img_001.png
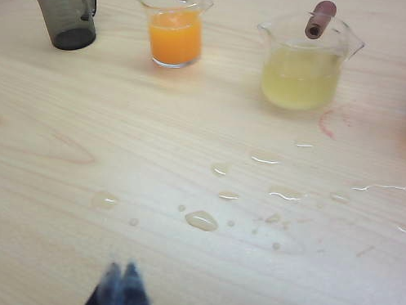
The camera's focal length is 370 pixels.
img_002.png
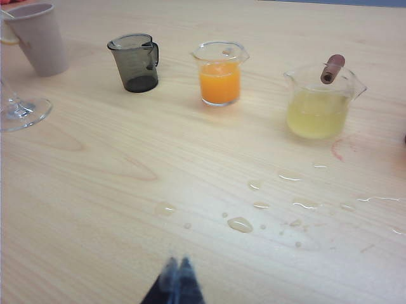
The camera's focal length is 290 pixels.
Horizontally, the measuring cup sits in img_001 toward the right.
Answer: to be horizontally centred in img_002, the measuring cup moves left.
